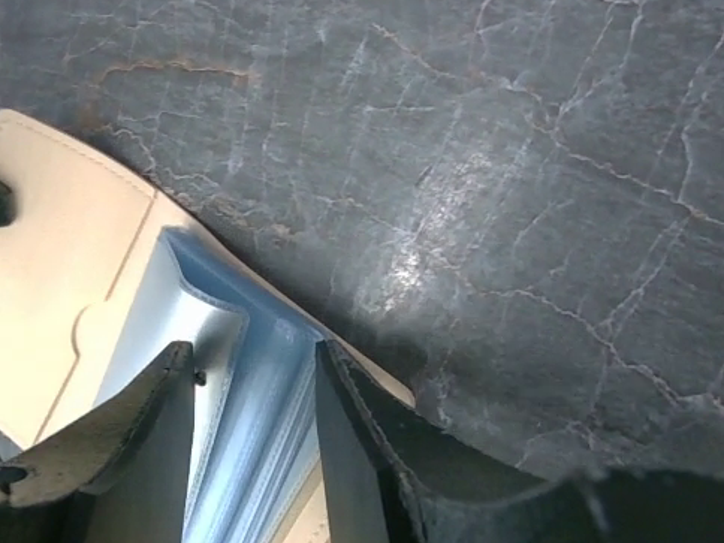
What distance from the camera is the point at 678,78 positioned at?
133 millimetres

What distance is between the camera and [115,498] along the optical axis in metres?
0.066

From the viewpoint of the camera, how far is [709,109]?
0.131 meters

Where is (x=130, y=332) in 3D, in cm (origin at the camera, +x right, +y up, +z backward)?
(-6.7, -1.8, -18.0)

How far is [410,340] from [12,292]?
0.440 ft

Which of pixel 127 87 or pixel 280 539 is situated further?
pixel 127 87

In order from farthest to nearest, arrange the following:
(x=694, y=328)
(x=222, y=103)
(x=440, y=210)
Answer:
1. (x=222, y=103)
2. (x=440, y=210)
3. (x=694, y=328)

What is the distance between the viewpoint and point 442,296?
15.4 cm

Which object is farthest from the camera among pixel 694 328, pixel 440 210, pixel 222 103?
pixel 222 103

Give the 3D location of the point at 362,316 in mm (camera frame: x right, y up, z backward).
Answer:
(0, -11, -163)

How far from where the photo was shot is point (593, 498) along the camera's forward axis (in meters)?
0.036

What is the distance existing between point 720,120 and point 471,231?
0.050 metres

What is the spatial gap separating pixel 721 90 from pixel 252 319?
0.346 feet

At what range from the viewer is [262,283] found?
17.2 centimetres

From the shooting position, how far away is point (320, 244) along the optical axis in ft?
0.549

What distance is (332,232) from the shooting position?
0.544 ft

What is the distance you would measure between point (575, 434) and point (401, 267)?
0.170 ft

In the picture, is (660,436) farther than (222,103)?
No

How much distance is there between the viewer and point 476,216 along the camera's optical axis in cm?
15.0

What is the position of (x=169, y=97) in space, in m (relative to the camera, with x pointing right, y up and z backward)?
(-0.058, 0.052, -0.188)

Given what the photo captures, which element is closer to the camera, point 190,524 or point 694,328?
point 694,328

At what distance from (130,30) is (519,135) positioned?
0.125 metres

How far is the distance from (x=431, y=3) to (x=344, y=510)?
113 millimetres
